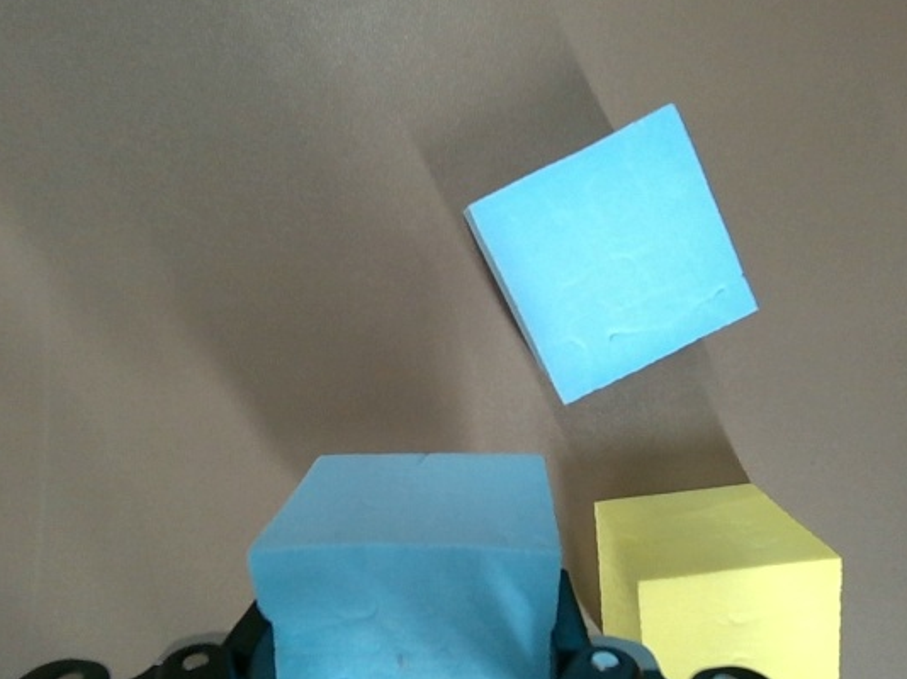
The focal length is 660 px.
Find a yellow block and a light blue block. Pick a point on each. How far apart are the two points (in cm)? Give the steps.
Yellow block: at (715, 579), depth ~ 19.6 cm
Light blue block: at (610, 253), depth ~ 17.6 cm
Difference in the image plane ~ 10.0 cm
Depth difference = 19.6 - 17.6 = 2.0 cm
Distance = sqrt(difference in the image plane**2 + depth difference**2) = sqrt(10.0**2 + 2.0**2) = 10.2 cm
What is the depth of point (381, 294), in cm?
23.5
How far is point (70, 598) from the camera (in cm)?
25.8
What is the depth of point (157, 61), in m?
0.217
